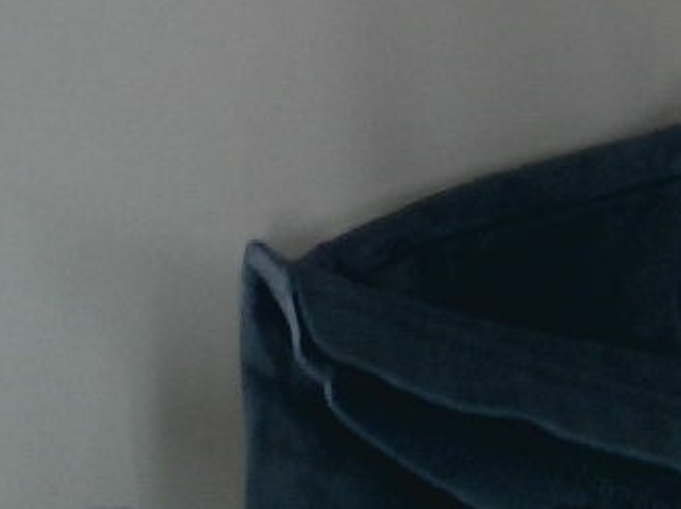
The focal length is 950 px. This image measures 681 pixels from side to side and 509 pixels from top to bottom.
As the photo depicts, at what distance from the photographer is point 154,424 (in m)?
0.216

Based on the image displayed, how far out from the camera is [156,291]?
0.719 ft

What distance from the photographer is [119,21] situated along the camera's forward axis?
230mm

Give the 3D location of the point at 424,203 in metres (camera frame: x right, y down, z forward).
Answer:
(0.020, -0.013, 0.236)

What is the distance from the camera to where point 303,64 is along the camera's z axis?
0.237m

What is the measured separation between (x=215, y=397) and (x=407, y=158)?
0.075 meters

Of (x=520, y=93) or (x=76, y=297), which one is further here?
(x=520, y=93)

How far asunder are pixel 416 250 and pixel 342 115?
0.038 meters

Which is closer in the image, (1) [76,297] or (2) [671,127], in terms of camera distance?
(1) [76,297]

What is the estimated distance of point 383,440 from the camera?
221 mm

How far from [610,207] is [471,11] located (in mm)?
61

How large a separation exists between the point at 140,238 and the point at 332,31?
0.236 feet

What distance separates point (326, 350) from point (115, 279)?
0.052 m

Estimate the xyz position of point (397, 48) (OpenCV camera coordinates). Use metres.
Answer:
(0.015, -0.053, 0.242)

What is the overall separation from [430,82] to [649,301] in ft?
0.250

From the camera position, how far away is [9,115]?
0.221 metres

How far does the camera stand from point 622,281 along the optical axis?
0.242 m

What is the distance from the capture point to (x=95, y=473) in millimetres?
212

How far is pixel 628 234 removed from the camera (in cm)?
24.4

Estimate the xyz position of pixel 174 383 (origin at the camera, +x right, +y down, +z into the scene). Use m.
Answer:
(-0.038, 0.029, 0.218)
